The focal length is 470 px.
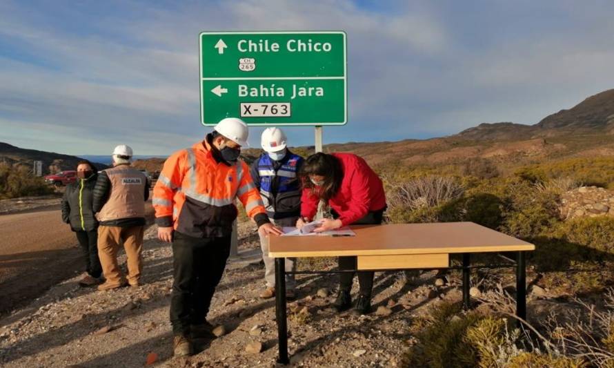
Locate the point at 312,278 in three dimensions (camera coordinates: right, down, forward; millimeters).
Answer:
(73, 1170, 5762)

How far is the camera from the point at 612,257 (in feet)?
17.6

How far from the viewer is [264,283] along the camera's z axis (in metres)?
5.65

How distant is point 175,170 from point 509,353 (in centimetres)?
252

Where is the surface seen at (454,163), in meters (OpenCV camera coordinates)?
(7.48, -1.05, 23.62)

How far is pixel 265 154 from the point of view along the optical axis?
16.2 ft

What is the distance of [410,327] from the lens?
3.97 metres

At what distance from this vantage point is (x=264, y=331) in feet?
13.3

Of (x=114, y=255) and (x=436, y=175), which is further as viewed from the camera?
(x=436, y=175)

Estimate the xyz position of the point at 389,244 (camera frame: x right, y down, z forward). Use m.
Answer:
(0.60, 0.44, 3.40)

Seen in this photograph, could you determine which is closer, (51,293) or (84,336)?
(84,336)

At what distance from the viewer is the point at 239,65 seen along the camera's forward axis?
21.1 feet

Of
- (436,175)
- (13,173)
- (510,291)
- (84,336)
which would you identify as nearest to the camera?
(84,336)

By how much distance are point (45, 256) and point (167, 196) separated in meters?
5.48

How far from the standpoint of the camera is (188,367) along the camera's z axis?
11.3 feet

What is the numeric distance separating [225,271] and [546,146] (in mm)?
51121

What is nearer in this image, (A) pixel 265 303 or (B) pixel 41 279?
(A) pixel 265 303

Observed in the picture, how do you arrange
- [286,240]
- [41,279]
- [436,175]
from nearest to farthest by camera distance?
[286,240] → [41,279] → [436,175]

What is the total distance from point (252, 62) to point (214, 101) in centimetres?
76

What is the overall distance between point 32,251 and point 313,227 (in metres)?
6.35

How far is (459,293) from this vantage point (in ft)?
16.8

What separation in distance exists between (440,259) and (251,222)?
26.5ft

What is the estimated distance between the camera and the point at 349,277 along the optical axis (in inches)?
178
